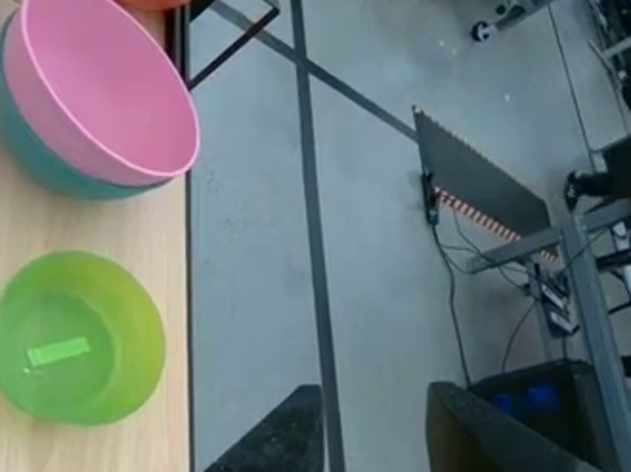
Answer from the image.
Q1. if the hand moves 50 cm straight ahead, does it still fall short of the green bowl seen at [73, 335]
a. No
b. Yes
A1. a

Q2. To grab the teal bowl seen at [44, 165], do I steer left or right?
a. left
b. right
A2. a

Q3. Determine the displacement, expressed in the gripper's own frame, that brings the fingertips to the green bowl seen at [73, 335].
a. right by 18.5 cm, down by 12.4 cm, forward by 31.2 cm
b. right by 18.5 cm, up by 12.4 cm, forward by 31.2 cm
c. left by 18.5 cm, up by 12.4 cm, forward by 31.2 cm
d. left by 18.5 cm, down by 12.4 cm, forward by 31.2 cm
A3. d

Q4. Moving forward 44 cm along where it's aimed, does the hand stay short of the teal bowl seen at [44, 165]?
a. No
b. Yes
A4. a

